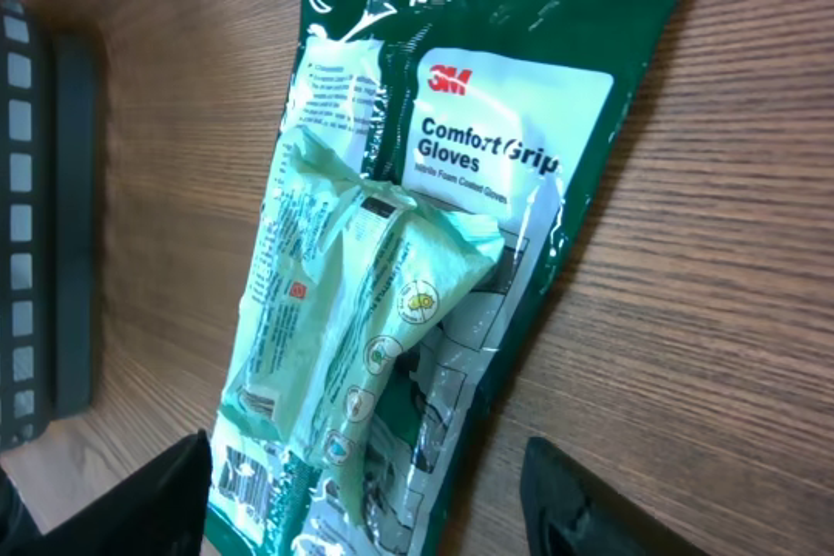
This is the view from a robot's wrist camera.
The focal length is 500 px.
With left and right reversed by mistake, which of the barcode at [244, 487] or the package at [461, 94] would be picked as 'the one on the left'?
The package.
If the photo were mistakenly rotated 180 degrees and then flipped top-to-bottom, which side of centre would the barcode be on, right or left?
Right.
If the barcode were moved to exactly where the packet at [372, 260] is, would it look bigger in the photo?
Yes.
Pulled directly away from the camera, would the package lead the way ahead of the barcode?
No.
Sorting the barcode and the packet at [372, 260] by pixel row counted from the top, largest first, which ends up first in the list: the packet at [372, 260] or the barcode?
The barcode.
